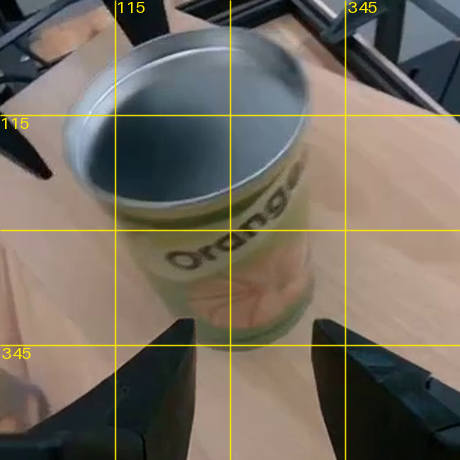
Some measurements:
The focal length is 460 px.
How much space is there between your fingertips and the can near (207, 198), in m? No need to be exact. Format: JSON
{"value_m": 0.03}
